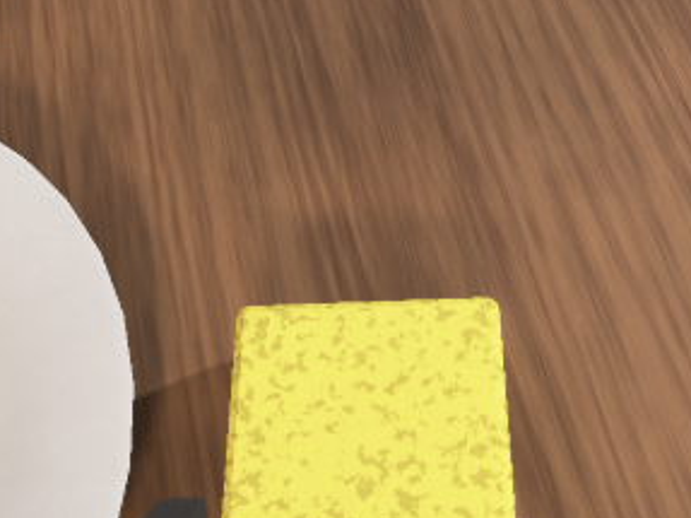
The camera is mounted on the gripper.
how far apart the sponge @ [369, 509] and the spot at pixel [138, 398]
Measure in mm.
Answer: ~69 millimetres
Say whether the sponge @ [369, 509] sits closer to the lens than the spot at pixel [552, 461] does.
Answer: yes
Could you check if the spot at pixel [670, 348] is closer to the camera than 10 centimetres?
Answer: no
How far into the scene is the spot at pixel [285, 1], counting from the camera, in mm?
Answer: It's about 240 millimetres away.
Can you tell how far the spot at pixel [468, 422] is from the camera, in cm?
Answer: 15.3 centimetres or so.
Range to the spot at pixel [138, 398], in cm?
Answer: 19.0 centimetres or so.
